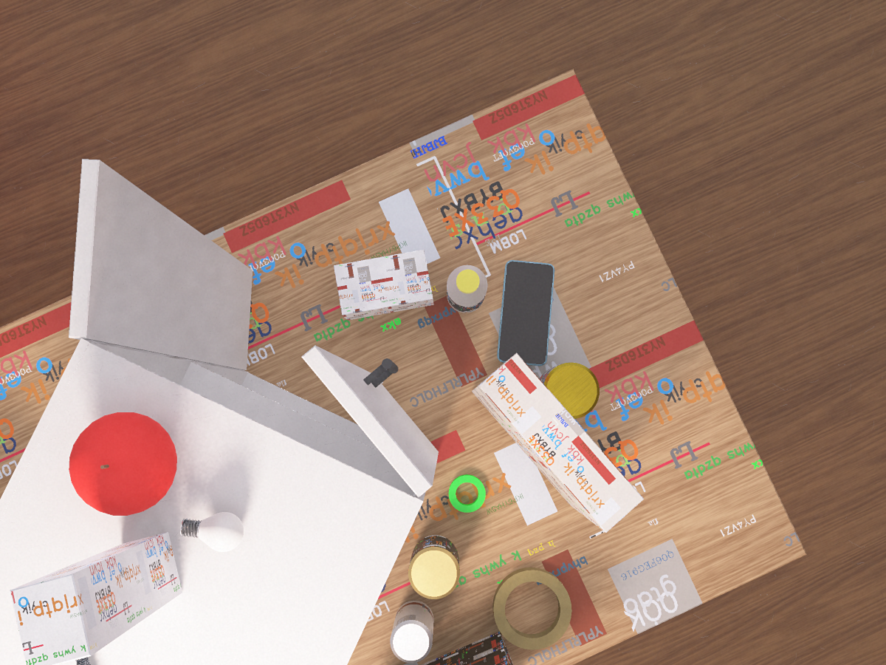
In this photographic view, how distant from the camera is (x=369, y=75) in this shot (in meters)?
2.190

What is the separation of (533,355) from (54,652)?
35.30 inches

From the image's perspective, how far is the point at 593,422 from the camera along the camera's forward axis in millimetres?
1362

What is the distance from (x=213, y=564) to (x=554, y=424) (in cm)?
44.0

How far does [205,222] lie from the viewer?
85.19 inches

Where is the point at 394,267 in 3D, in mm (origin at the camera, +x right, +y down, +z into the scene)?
(-65, -87, 1304)

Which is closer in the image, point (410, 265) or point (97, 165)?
point (97, 165)

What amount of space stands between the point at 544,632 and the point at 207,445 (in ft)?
2.431

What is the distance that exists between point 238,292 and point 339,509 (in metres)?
0.612

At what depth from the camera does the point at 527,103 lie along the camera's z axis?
1.399 metres

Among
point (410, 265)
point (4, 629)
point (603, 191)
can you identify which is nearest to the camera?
point (4, 629)

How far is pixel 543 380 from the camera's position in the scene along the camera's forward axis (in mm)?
1290

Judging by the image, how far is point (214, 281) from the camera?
3.802 feet

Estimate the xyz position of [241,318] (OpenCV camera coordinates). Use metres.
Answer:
(-0.276, -0.019, 1.315)

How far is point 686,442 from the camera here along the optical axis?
4.458ft

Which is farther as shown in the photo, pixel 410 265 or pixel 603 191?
pixel 603 191

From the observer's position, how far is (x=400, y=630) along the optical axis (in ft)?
3.963
